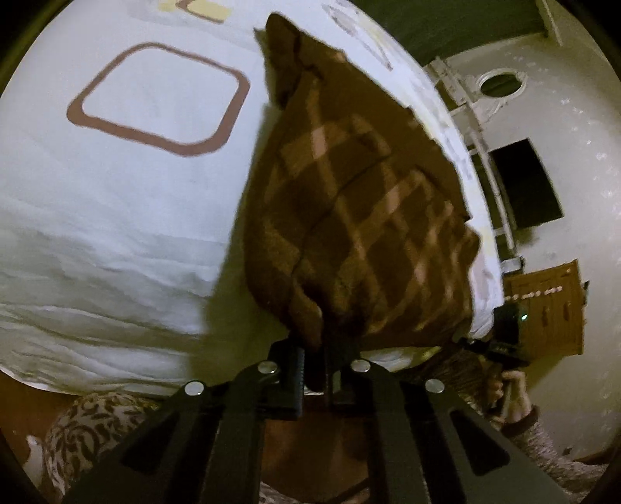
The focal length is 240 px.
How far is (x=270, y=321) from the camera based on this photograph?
0.132 meters

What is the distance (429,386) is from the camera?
2.28 inches

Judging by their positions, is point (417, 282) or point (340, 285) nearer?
point (340, 285)

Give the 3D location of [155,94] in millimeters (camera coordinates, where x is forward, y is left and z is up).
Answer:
(89, 91, 97)

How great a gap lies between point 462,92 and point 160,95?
2.797 meters

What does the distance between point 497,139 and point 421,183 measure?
259.8 cm

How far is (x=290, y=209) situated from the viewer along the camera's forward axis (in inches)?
4.87

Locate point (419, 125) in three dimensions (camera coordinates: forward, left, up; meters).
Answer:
(0.356, -0.197, 0.249)

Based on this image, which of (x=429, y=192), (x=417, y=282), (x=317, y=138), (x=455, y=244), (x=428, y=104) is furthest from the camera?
(x=428, y=104)

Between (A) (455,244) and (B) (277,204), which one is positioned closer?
(B) (277,204)

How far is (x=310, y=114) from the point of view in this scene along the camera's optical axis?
0.128 metres

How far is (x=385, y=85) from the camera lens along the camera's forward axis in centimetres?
34.8

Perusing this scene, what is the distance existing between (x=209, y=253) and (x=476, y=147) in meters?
2.466

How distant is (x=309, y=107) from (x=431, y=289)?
0.660 feet

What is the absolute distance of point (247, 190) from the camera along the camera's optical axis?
0.395ft

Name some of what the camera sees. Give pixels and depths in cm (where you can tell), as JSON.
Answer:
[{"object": "small green light", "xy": [524, 317]}, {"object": "white bedsheet", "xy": [117, 233], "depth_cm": 7.7}]

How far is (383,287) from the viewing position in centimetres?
17.2

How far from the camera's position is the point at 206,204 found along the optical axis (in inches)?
4.13
